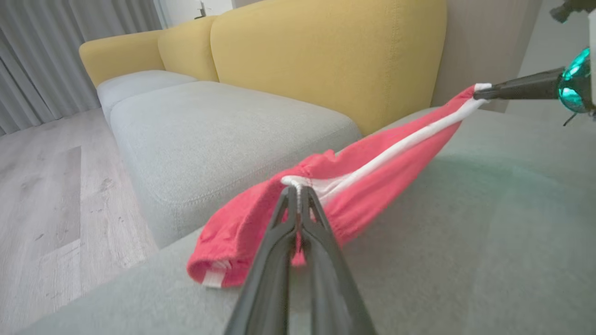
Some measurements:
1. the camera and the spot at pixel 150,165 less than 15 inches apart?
nope
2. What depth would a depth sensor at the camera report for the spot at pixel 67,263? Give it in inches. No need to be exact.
It's 29 inches away.
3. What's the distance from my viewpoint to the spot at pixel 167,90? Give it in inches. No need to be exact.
Depth: 43 inches.
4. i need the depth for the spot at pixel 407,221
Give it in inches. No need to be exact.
It's 10 inches away.
